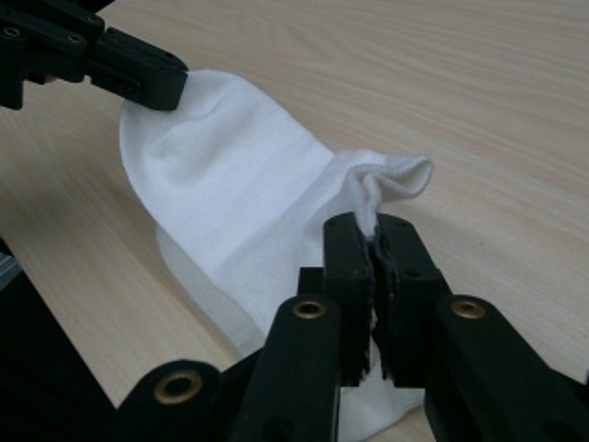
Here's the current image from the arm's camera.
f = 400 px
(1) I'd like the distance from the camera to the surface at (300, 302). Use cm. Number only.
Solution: 7.0
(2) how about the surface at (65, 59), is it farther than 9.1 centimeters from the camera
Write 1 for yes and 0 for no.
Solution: 1
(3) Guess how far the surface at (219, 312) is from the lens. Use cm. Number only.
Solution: 19.7
